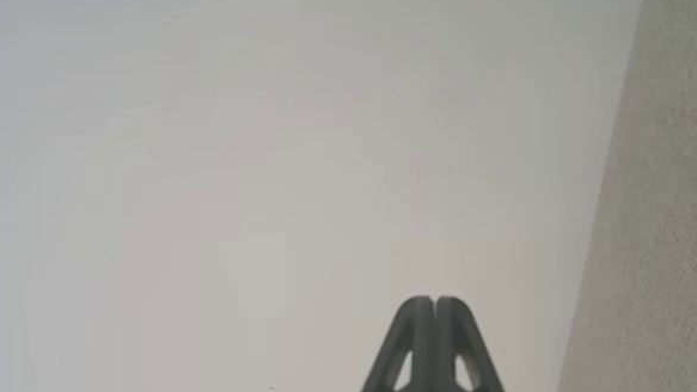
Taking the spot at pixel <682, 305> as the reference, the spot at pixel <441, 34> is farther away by 10.2 inches.
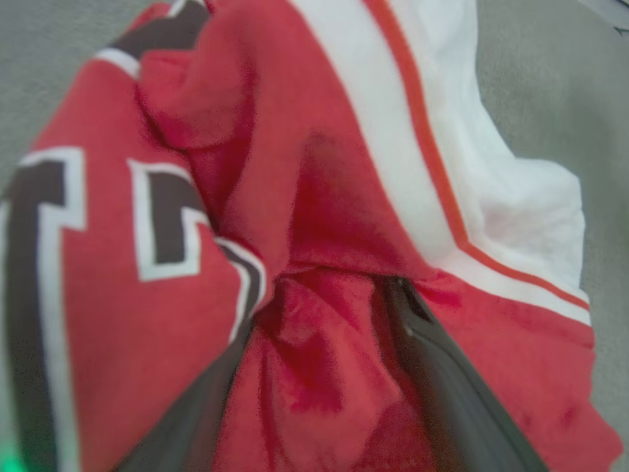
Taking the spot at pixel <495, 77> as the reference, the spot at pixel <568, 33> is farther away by 2.1 inches.
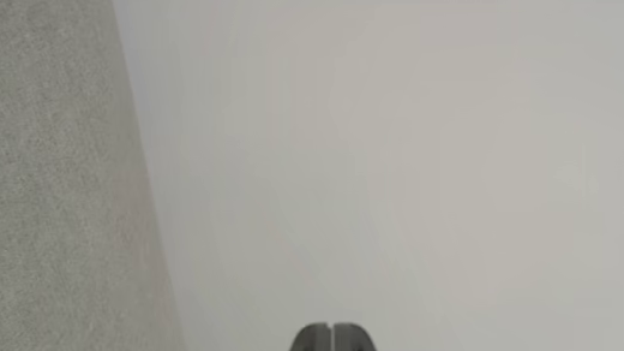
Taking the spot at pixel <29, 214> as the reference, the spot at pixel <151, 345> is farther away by 5.3 inches.
